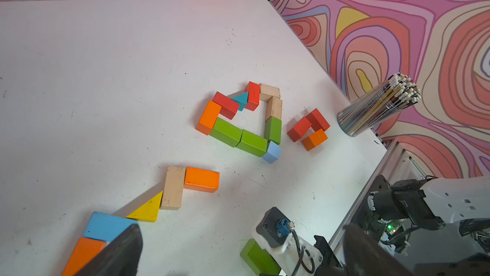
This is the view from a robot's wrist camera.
gripper has to go right for the orange block at (x=201, y=179)?
No.
Camera view: the light blue block at (x=106, y=226) left or right of the gripper?
Left.
Lateral shift needed to align the end effector with the orange wooden brick at (x=207, y=121)?
Left 64 millimeters.
how far ahead along the gripper direction is the orange wooden brick at (x=207, y=121)
Approx. 297 millimeters.
Report the distance the orange block at (x=201, y=179) lies ahead of the fingertips along the gripper's heading.
Approx. 203 millimeters.
How far to go forward till I'm level with the light blue block at (x=106, y=226)?
Approx. 119 millimeters.
